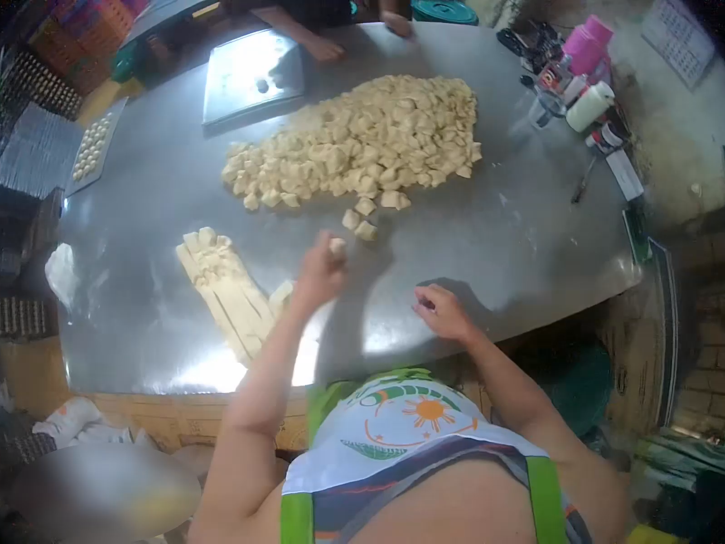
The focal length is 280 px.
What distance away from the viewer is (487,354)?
0.456 m

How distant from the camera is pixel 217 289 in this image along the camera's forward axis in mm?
600

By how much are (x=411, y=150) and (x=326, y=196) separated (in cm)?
23.1

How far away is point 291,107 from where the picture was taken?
0.683 metres

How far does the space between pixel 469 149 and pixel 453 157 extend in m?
0.066

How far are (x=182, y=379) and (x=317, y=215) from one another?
0.562 m

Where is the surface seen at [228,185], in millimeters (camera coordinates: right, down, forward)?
(-355, -232, 657)

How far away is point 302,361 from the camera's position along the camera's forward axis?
718 mm

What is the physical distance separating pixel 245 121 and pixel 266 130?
0.097 meters

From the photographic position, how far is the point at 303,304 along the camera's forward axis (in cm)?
41.6

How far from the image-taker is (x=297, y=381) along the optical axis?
2.195 ft

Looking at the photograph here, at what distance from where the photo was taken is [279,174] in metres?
0.617

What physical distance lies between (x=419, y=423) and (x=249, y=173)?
2.145 feet

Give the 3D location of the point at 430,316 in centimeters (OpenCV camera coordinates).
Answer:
(13.6, 8.8, 53.8)

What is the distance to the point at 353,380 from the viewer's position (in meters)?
0.576

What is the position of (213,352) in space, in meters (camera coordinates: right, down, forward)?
(-0.361, 0.196, 0.588)

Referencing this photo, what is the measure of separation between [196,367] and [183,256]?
0.289m

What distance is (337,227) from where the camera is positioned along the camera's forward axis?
0.625 metres
